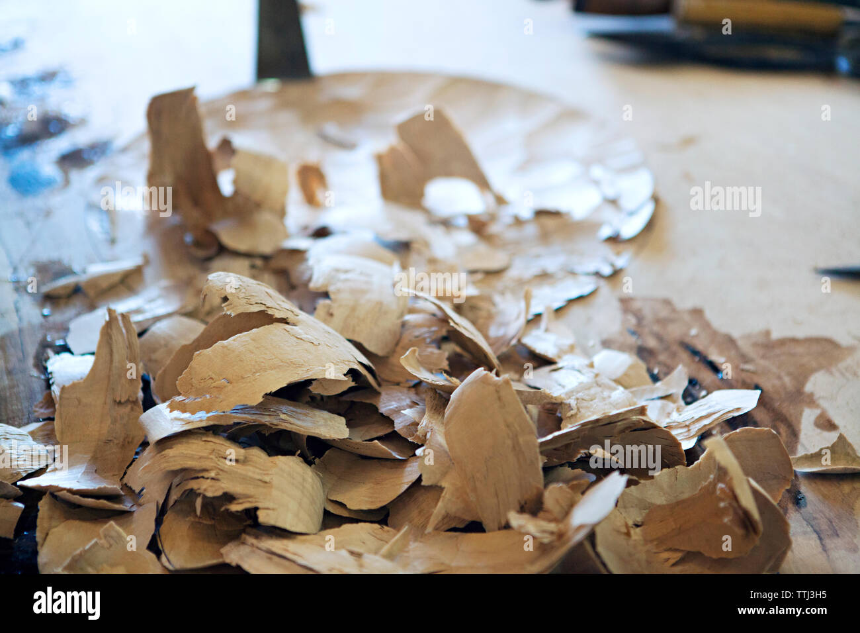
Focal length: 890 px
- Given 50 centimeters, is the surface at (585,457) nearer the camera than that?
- Yes.
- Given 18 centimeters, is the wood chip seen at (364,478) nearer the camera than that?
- No.
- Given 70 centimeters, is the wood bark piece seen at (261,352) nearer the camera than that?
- Yes.
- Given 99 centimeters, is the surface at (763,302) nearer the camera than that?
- Yes.
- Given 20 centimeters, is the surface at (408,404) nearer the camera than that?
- No.
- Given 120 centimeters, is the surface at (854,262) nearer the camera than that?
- Yes.
